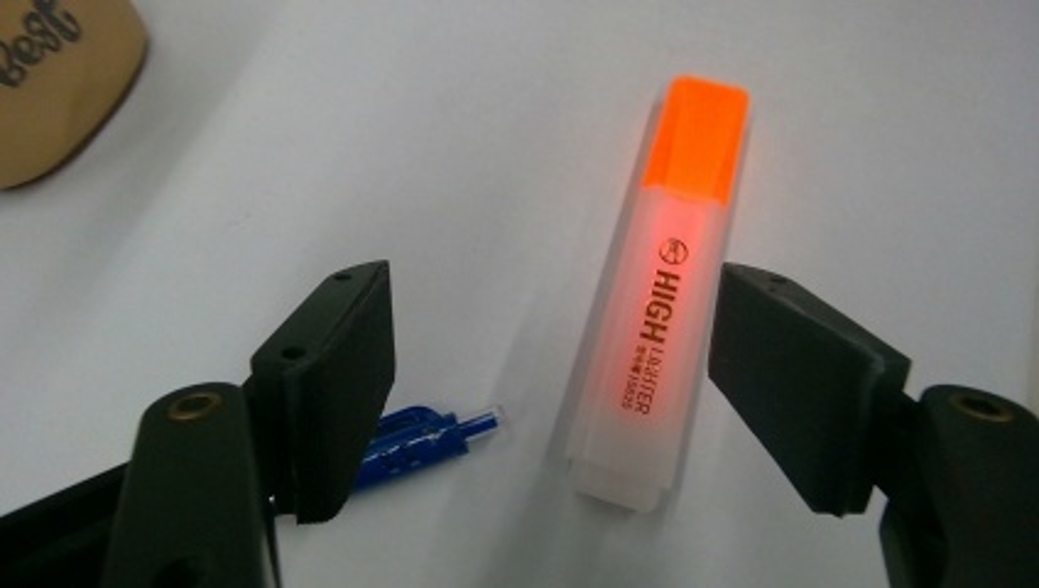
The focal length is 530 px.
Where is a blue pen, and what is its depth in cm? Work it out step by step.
Pixel: (422, 442)
Edge pixels: (409, 408), (429, 463)
Size in pixels = sqrt((429 - 409)^2 + (463 - 408)^2) = 59 px
True size ≈ 1.5 cm
Depth = focal length * true size / size in pixels = 530 * 1.5 / 59 = 13.5 cm
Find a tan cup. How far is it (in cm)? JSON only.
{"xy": [57, 74], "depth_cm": 15.0}
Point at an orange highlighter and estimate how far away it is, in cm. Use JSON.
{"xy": [662, 305], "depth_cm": 13.7}
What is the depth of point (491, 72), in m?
0.176
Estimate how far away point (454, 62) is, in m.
0.177
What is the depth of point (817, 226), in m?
0.157
